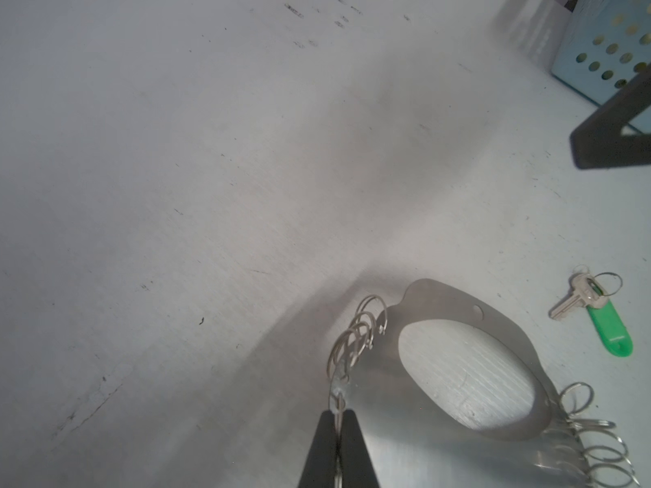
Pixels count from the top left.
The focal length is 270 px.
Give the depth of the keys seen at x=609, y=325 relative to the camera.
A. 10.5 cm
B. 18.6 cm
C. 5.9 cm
B. 18.6 cm
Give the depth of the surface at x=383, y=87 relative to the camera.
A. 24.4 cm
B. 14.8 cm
A. 24.4 cm
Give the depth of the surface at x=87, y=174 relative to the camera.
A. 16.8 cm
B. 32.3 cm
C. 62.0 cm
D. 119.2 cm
A. 16.8 cm
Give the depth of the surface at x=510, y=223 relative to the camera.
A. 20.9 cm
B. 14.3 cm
A. 20.9 cm
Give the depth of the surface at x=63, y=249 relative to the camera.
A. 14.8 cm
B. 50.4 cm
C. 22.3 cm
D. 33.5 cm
A. 14.8 cm
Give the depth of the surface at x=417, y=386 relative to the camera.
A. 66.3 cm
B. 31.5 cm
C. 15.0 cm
C. 15.0 cm
